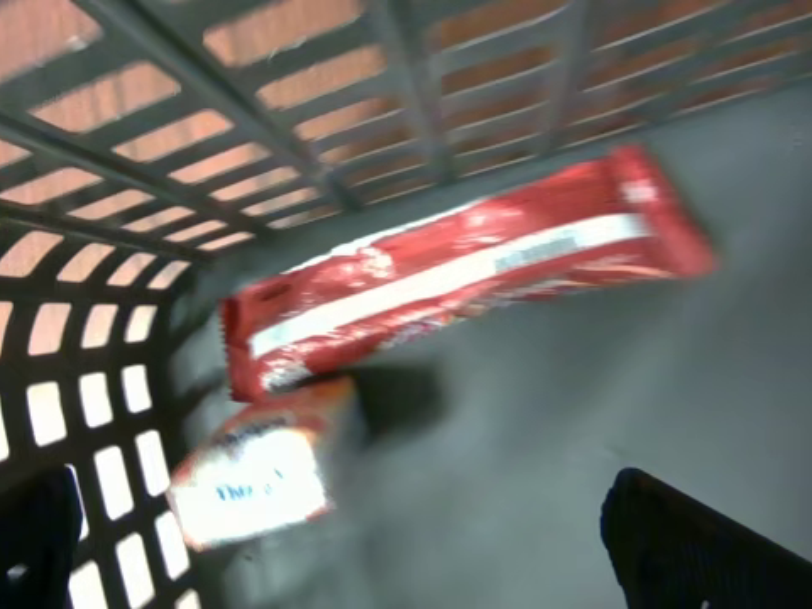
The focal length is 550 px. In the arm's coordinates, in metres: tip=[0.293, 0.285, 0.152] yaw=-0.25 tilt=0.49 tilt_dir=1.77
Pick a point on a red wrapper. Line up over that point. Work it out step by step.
Red wrapper: pixel (591, 229)
Spot straight below the gripper: (408, 381)
Error right in the picture ≈ 0.063 m
Error up in the picture ≈ 0.057 m
Picture right, in the arm's axes = (cos(yaw), sin(yaw)) = (cos(-0.25), sin(-0.25)) = (0.969, -0.247)
Picture up, in the arm's axes = (-sin(yaw), cos(yaw)) = (0.247, 0.969)
Move = error right × picture right + error up × picture up = 0.063 × (0.969, -0.247) + 0.057 × (0.247, 0.969) = (0.075, 0.040) m
New position = tip + move = (0.293, 0.285) + (0.075, 0.040) = (0.368, 0.325) m
Length of the move = √(0.075² + 0.040²) = 0.085 m
Already lined up (within 0.02 m)? 0.085 ≥ 0.02, so no
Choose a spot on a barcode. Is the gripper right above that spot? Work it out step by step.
Barcode: pixel (560, 246)
Spot straight below the gripper: (408, 381)
Error right in the picture ≈ 0.053 m
Error up in the picture ≈ 0.052 m
Picture right, in the arm's axes = (cos(yaw), sin(yaw)) = (cos(-0.25), sin(-0.25)) = (0.969, -0.247)
Picture up, in the arm's axes = (-sin(yaw), cos(yaw)) = (0.247, 0.969)
Move = error right × picture right + error up × picture up = 0.053 × (0.969, -0.247) + 0.052 × (0.247, 0.969) = (0.064, 0.037) m
New position = tip + move = (0.293, 0.285) + (0.064, 0.037) = (0.357, 0.322) m
Length of the move = √(0.064² + 0.037²) = 0.074 m
Lined up (within 0.02 m)? 0.074 ≥ 0.02, so no
